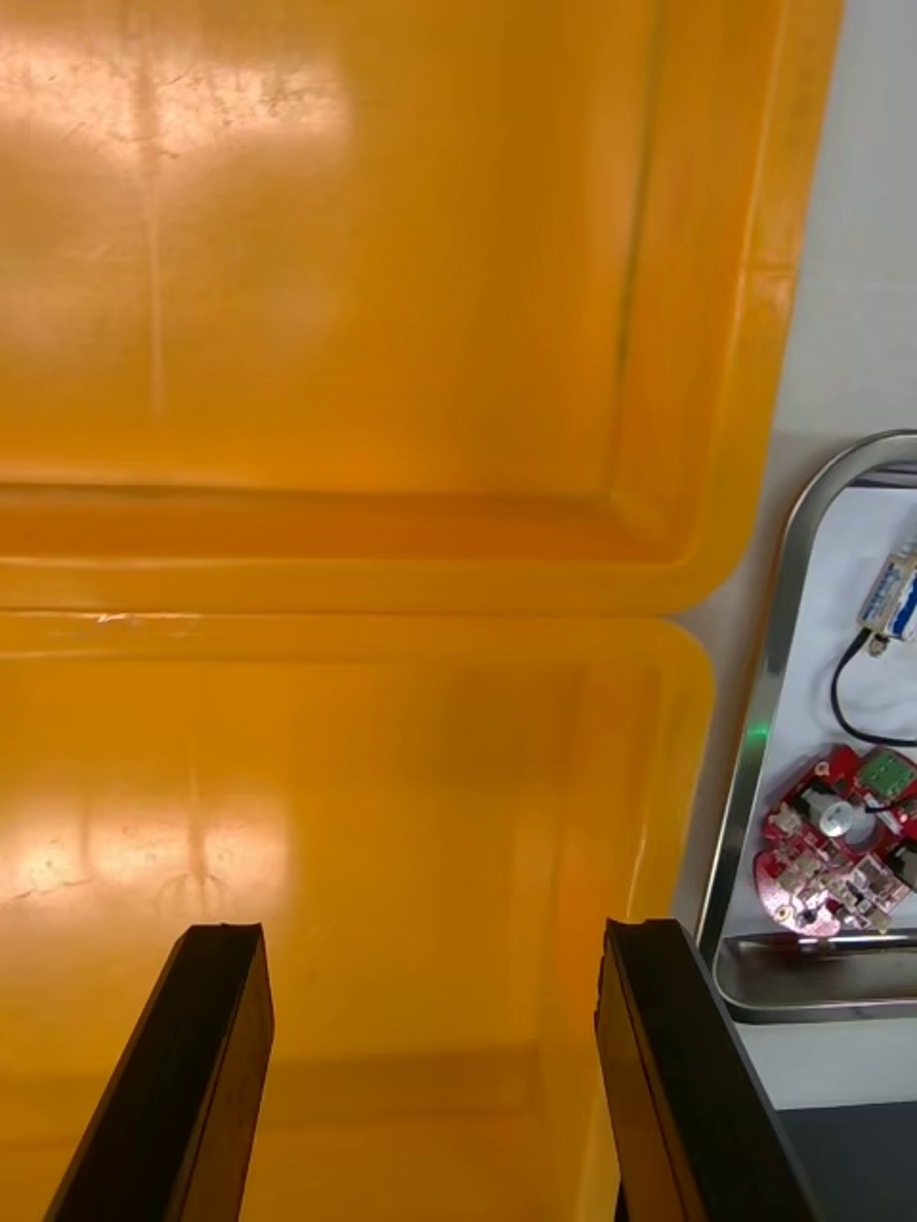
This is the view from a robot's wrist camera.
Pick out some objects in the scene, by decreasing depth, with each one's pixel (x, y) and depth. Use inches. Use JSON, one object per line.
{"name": "silver metal tray", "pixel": [763, 976], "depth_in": 13.1}
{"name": "red circuit board", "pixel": [833, 837], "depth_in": 12.5}
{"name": "yellow plastic bin", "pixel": [432, 827], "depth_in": 12.1}
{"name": "yellow plastic bin", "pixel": [358, 306], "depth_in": 9.5}

